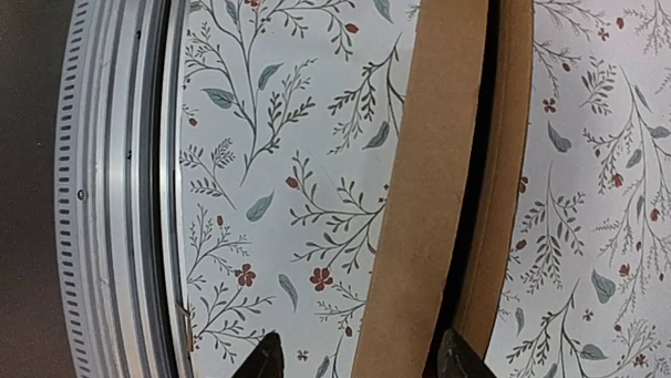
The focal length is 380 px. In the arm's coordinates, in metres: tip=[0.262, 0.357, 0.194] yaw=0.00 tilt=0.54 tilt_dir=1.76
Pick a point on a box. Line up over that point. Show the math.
Box: pixel (427, 177)
Going straight down, the gripper lands at: (374, 295)
Offset right in the image ≈ 0.022 m
Offset up in the image ≈ 0.048 m
Image right, in the arm's axes = (cos(yaw), sin(yaw)) = (cos(0.00), sin(0.00)) = (1.000, 0.000)
Image up, in the arm's axes = (-sin(yaw), cos(yaw)) = (0.000, 1.000)
Move = offset right × image right + offset up × image up = 0.022 × (1.000, 0.000) + 0.048 × (0.000, 1.000) = (0.022, 0.048) m
Goal = tip + move = (0.262, 0.357) + (0.022, 0.048) = (0.284, 0.405) m
Distance to move = √(0.022² + 0.048²) = 0.053 m
Lined up already (within 0.02 m)? 0.053 ≥ 0.02, so no
